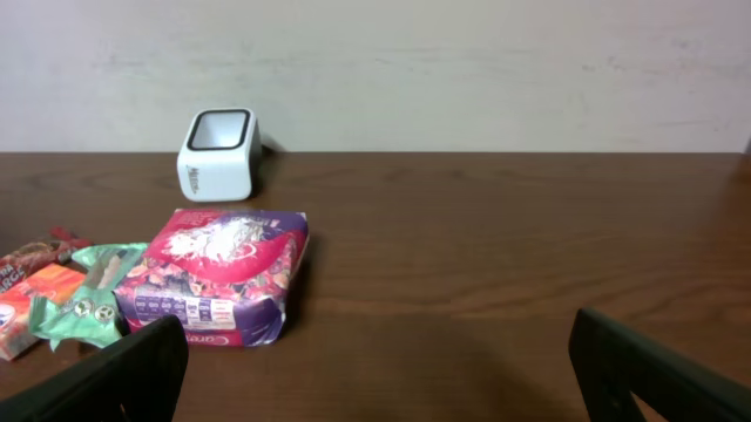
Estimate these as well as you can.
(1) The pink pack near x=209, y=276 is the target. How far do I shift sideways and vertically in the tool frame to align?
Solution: left by 12.0 cm, down by 8.8 cm
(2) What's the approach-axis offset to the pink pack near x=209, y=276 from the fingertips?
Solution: 15.9 cm
